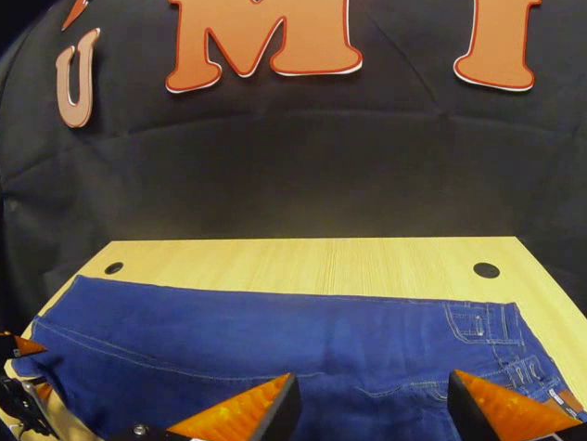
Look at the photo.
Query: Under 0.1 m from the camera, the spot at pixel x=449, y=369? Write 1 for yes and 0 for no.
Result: 0
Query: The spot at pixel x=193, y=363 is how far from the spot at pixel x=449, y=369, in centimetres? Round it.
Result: 35 cm
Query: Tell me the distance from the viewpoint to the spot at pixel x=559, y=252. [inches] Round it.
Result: 20 in
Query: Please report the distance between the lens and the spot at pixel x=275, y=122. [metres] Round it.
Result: 0.57 m
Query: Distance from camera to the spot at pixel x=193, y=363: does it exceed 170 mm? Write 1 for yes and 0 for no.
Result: 1
